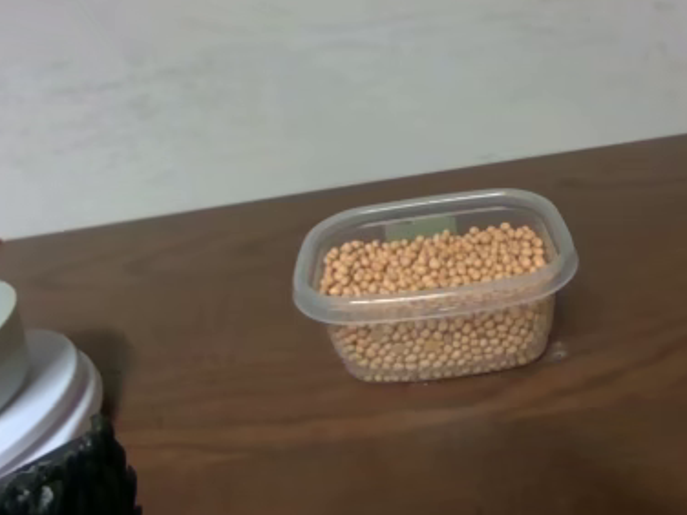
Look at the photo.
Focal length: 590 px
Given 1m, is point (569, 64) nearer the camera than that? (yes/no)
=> yes
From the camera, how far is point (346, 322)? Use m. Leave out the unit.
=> 0.311
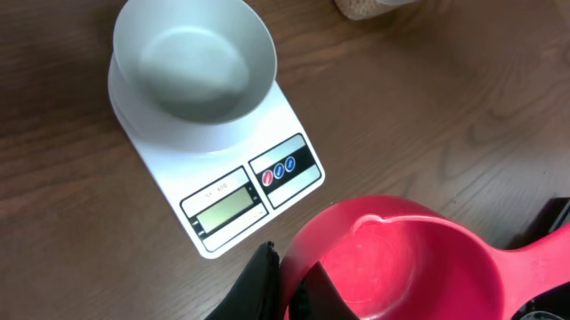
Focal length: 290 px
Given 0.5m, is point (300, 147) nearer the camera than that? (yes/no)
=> yes
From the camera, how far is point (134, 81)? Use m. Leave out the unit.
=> 0.209
